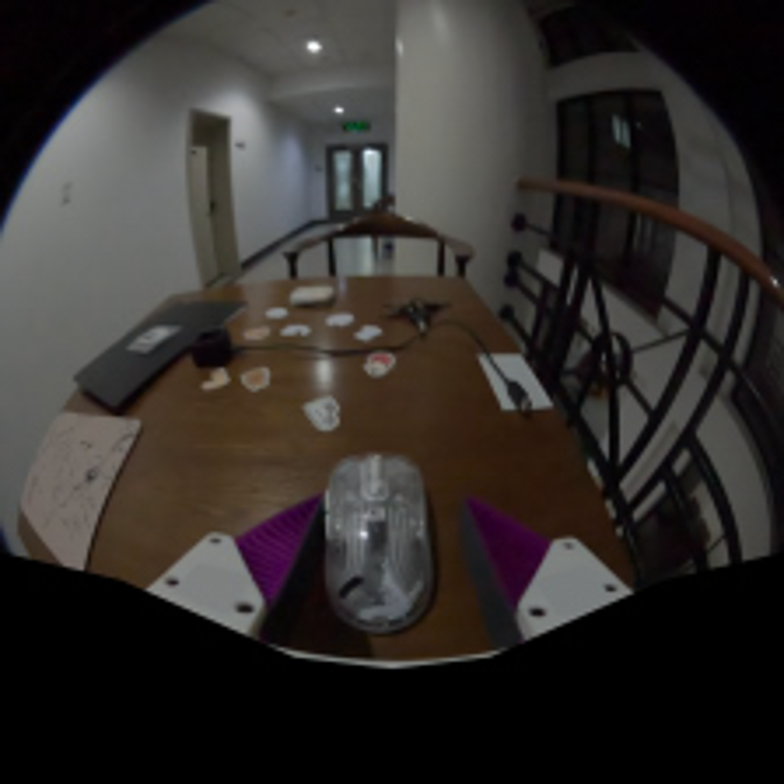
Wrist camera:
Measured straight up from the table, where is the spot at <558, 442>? 0 mm
